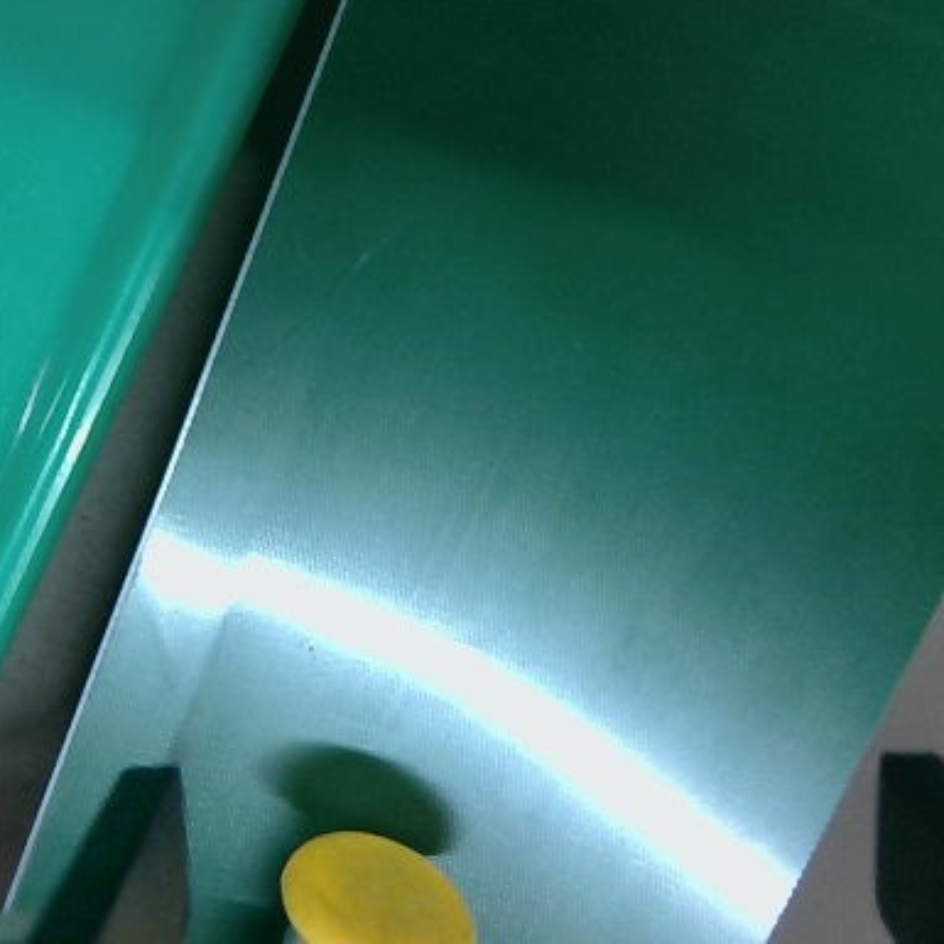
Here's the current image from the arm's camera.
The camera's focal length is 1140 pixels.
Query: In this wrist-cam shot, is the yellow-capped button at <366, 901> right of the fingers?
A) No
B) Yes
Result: A
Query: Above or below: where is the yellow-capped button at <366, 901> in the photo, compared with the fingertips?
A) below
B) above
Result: A
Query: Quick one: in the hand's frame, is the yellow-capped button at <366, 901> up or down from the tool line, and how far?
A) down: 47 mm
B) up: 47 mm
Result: A
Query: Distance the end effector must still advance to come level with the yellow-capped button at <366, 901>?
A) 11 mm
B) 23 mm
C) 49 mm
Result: C
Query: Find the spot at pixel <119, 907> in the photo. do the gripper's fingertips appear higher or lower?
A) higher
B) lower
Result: A
